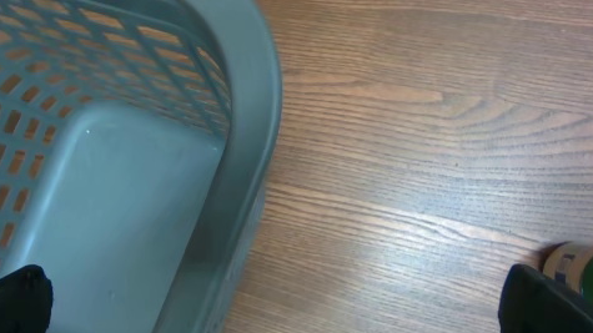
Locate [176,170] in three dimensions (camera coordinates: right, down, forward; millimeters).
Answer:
(-125, 4, 415)

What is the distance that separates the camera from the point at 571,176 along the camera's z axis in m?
0.392

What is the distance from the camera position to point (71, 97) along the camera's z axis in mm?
398

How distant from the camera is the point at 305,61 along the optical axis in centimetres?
43.5

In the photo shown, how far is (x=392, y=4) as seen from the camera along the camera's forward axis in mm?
434

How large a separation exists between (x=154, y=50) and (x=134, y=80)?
9.9cm

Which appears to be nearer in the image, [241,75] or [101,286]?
[241,75]

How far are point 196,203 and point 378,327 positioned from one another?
8.30 inches

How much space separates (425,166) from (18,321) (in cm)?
37.4

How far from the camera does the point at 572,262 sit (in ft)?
1.116

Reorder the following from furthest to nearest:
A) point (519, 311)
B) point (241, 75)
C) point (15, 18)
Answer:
point (15, 18), point (241, 75), point (519, 311)

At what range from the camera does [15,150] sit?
0.366m

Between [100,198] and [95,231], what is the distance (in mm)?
34

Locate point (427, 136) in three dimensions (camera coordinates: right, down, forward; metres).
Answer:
(0.129, -0.030, 0.411)

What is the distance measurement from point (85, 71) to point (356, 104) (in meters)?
0.260

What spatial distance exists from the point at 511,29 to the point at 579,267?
234 millimetres

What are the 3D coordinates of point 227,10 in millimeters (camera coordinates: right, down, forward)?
(-25, -58, 145)

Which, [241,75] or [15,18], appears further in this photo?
[15,18]

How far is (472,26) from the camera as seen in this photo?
0.422m

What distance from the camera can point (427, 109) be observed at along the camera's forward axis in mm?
415

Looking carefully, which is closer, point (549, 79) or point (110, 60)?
point (110, 60)

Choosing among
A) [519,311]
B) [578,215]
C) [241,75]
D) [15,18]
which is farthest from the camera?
[578,215]

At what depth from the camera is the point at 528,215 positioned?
0.391 metres
